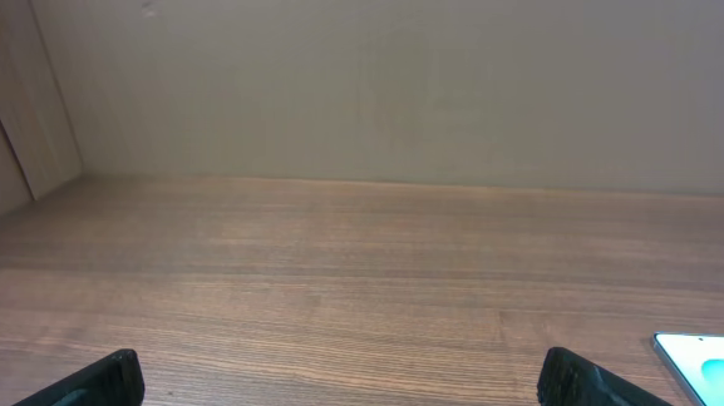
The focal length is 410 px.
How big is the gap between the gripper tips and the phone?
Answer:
~35.7 cm.
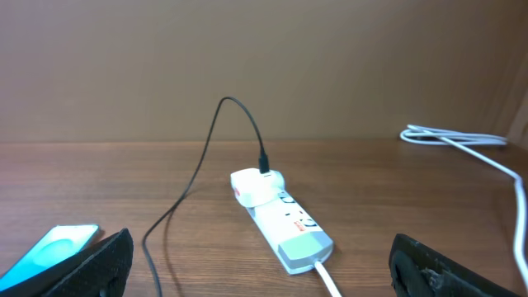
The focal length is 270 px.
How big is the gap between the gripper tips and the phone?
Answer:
~37.4 cm.
